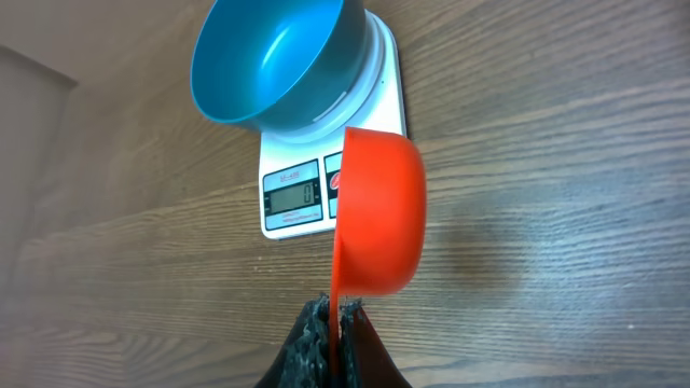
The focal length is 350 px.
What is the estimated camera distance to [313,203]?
307 millimetres

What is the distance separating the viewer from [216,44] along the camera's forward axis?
0.329 metres

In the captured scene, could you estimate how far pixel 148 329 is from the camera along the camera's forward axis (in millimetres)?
414

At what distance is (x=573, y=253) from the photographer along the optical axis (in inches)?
8.27

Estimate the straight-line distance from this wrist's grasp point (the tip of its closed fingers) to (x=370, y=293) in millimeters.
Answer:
24

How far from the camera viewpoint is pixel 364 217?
10.5 cm

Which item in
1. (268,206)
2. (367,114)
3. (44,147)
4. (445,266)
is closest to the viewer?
(445,266)

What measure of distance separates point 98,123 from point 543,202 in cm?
76.9

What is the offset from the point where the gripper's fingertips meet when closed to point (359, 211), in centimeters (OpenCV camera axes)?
(0.5, -2.9, 1.0)

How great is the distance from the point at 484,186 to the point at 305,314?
0.661 ft

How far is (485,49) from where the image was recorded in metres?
0.278

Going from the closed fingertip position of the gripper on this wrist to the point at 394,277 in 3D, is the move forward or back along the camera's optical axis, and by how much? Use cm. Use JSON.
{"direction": "forward", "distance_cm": 1.7}

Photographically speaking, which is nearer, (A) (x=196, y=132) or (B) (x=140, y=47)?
(A) (x=196, y=132)

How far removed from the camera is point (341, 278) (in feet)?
0.353

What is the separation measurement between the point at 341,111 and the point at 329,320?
22.8cm

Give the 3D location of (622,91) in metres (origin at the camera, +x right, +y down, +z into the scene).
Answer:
(0.178, -0.064, 0.219)

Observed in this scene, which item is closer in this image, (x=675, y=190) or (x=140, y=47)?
(x=675, y=190)

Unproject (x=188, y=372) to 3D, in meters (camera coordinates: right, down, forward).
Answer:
(-0.159, 0.186, 0.358)

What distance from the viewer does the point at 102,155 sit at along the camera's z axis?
24.48 inches

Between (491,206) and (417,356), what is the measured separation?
4.57 inches

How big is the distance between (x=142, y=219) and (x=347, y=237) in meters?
0.474

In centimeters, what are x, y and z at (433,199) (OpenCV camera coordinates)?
(7.0, 0.6, 26.7)

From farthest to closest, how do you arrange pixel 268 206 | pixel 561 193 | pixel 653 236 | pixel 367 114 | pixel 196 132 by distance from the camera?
pixel 196 132
pixel 268 206
pixel 367 114
pixel 561 193
pixel 653 236

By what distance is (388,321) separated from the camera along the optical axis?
0.853 ft

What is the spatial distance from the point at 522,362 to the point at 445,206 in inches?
4.34

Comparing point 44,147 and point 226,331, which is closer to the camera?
point 226,331

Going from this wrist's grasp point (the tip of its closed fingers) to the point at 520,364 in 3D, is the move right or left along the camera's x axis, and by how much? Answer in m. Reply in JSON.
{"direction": "right", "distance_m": 0.108}
